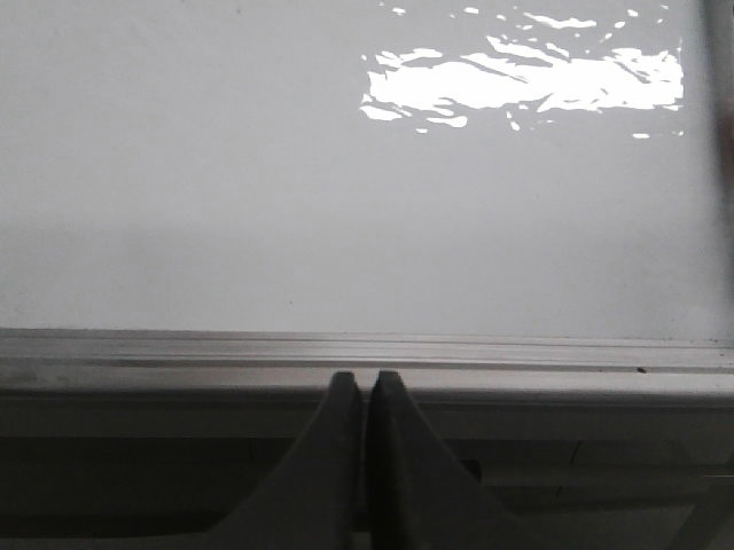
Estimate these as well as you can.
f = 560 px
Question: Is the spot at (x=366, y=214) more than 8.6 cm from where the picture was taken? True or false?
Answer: true

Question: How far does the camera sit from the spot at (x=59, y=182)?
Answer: 18.3 cm

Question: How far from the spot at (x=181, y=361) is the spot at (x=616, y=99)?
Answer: 16.7 cm

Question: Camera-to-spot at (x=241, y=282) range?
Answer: 18.0 cm

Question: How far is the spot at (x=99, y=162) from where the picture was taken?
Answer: 18.4 cm

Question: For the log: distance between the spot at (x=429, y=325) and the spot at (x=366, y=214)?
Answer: 4.1 cm

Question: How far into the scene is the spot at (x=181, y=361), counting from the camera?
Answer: 17.5 cm

